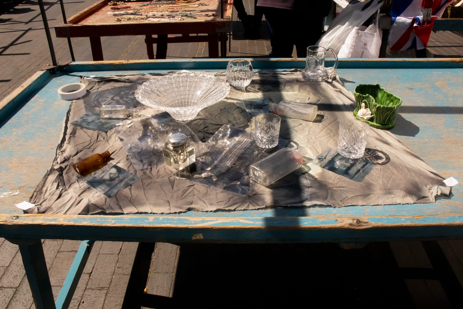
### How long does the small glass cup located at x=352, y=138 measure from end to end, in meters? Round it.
It comes to about 0.1 metres.

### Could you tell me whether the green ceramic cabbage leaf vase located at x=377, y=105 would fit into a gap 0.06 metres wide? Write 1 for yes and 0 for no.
0

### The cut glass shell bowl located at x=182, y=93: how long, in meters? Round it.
I make the cut glass shell bowl located at x=182, y=93 about 0.3 metres.

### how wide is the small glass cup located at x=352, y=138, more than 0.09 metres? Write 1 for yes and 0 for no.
0

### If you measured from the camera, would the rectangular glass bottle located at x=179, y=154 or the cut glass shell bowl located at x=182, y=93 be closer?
The rectangular glass bottle is in front.

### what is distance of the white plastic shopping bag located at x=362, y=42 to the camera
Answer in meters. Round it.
Depth: 2.1 metres.

